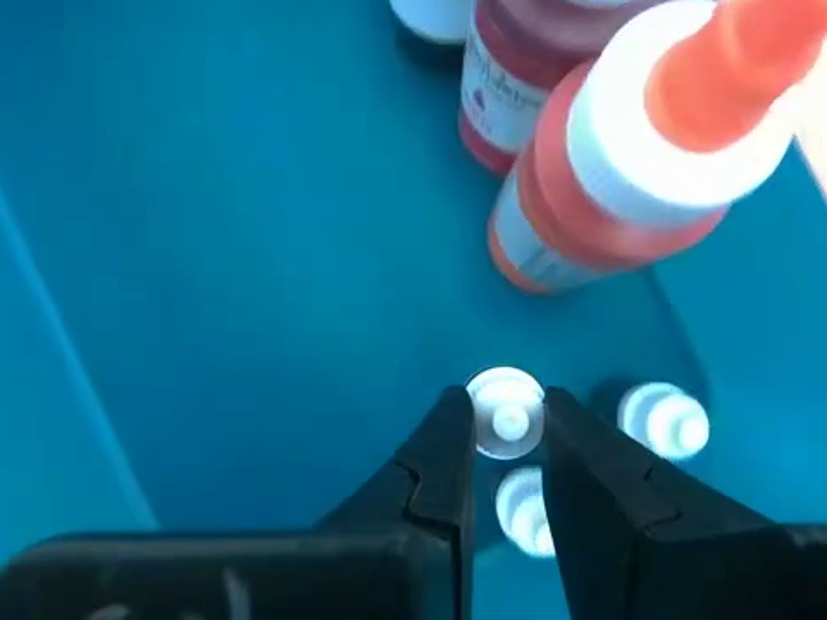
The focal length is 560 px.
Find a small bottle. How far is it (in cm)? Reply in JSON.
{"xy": [665, 128], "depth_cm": 6.9}
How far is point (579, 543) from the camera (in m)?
0.079
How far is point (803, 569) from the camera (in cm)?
3.6
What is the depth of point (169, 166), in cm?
17.0
